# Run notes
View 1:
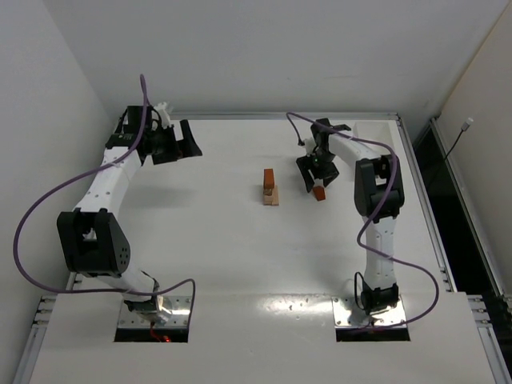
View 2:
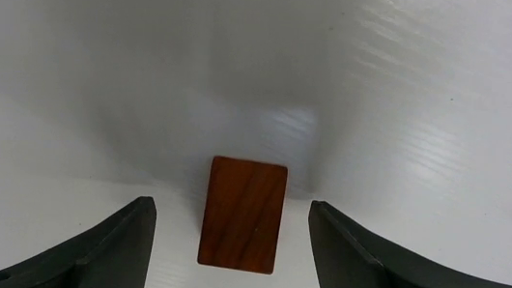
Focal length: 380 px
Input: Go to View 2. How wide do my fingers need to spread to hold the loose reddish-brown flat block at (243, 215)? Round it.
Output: ~3 centimeters
